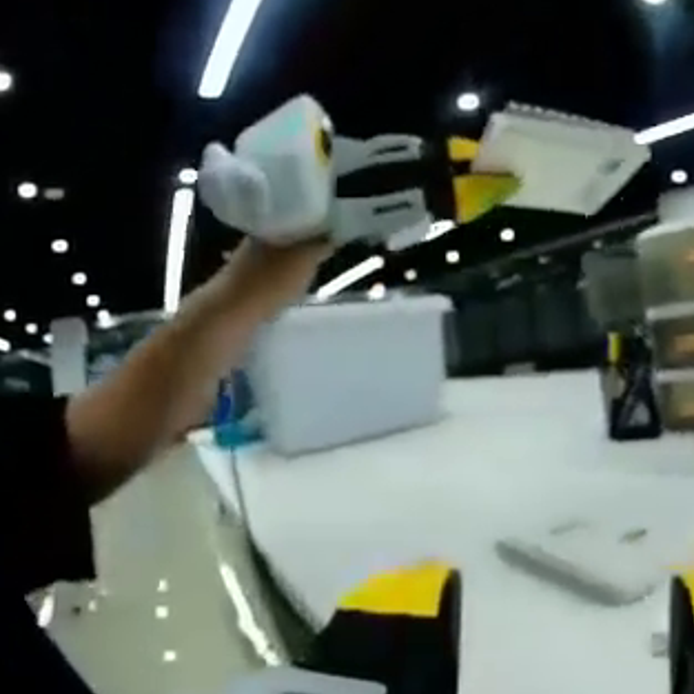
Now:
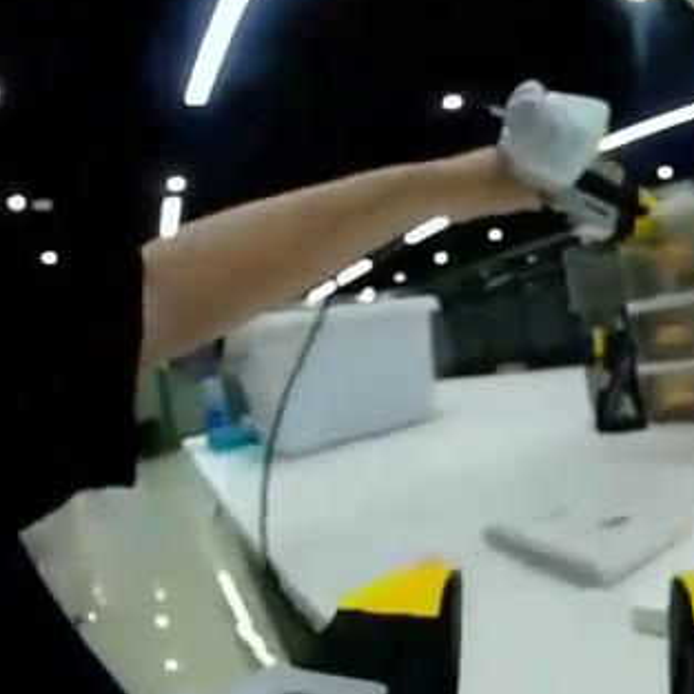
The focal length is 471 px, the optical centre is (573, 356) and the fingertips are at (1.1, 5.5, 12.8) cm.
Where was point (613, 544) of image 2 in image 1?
[626, 560]
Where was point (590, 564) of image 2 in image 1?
[604, 581]
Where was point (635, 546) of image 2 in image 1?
[649, 563]
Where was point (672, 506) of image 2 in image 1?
[687, 521]
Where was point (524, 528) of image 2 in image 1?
[537, 541]
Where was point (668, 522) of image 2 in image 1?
[683, 537]
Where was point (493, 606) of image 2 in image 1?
[501, 620]
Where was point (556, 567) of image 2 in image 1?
[568, 583]
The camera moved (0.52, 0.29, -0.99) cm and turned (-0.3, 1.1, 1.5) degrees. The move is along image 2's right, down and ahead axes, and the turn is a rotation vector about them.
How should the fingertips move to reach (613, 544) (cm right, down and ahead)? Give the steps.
In image 1: (626, 560)
Lens distortion: too large to triangulate
Depth by eye: about 24.0 cm
Right of the camera: about 2.1 cm
Down from the camera: about 10.2 cm
Offset = (right, down, depth) - fingertips = (2.1, 10.2, 24.0) - (1.1, 5.5, 12.8) = (1.0, 4.7, 11.2) cm
Between the fingers? no
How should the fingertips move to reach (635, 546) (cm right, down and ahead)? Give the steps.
In image 1: (649, 563)
Lens distortion: too large to triangulate
Depth by eye: about 23.2 cm
Right of the camera: about 3.2 cm
Down from the camera: about 10.0 cm
Offset = (right, down, depth) - fingertips = (3.2, 10.0, 23.2) - (1.1, 5.5, 12.8) = (2.1, 4.5, 10.4) cm
Between the fingers? no
